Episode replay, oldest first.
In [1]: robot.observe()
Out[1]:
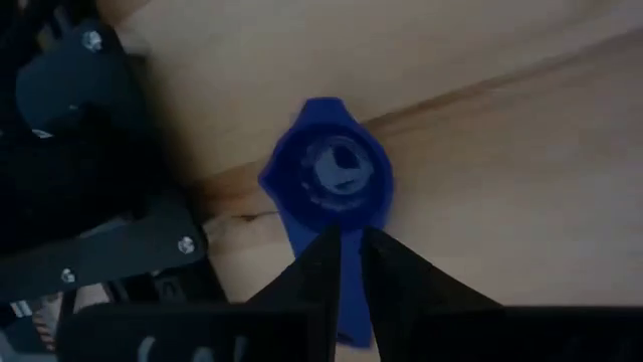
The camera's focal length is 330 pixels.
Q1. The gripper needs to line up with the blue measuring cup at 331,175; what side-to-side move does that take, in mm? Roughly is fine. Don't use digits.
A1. left by seven millimetres

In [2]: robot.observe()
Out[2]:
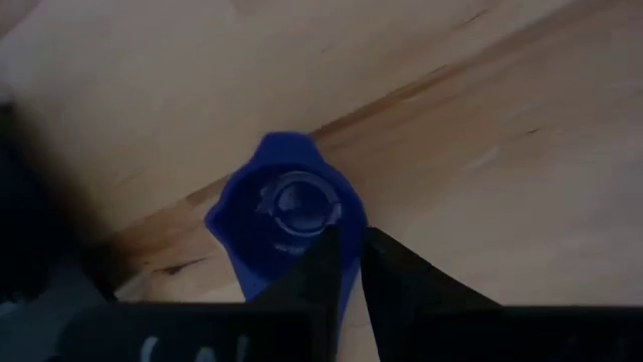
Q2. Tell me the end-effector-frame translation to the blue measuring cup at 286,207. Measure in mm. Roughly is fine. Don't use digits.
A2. left by twenty-four millimetres; up by four millimetres; forward by eighteen millimetres

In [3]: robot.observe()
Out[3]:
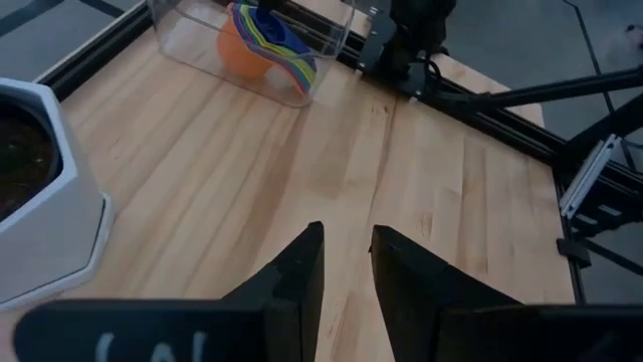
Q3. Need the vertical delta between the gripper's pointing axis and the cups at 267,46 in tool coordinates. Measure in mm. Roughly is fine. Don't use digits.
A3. up by eighty-one millimetres

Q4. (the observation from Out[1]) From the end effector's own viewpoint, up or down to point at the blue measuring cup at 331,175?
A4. up

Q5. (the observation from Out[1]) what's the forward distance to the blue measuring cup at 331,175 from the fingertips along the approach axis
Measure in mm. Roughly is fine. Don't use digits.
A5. thirty-eight millimetres

